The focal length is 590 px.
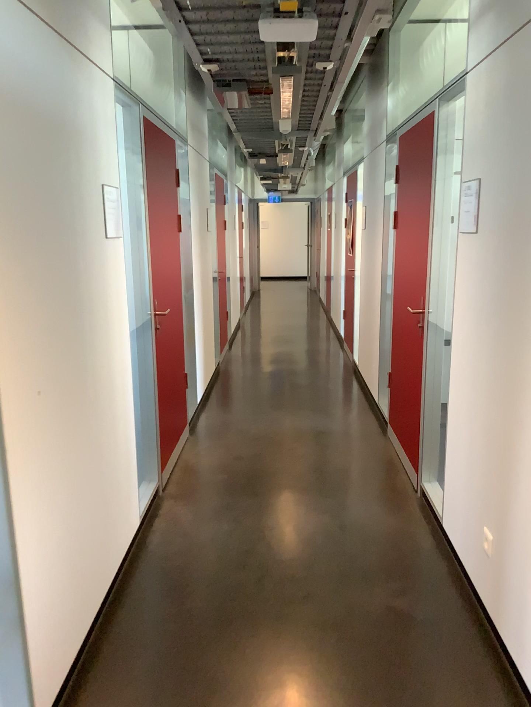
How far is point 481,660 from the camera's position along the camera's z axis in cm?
209

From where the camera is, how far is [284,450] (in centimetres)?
410

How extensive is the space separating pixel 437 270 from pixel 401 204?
85 cm

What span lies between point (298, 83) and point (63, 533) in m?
2.63

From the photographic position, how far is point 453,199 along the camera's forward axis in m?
2.88

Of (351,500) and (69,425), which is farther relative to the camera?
(351,500)

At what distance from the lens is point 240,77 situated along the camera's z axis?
121 inches

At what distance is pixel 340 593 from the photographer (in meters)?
2.49

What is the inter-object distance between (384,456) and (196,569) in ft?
5.66

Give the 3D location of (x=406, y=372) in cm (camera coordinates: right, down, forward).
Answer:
(93, 18, 388)

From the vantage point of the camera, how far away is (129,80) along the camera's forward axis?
4090 mm

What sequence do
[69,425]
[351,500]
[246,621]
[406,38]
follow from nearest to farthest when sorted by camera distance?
[69,425] → [246,621] → [351,500] → [406,38]

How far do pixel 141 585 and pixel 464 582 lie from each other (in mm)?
1395

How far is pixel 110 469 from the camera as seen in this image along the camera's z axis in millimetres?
2459

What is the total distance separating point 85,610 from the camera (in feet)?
7.00

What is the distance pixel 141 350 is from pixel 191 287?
4.98ft

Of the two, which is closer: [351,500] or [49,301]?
[49,301]

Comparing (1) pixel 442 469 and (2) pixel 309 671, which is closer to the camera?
(2) pixel 309 671

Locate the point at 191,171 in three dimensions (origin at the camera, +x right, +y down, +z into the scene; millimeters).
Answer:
(-594, -1411, 4773)

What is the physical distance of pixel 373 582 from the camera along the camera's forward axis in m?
2.56

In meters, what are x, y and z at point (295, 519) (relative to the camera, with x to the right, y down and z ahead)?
(0.17, 0.92, 3.13)

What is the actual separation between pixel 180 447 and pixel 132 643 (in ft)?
6.34

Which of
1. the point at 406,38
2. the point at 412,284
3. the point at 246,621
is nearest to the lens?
the point at 246,621
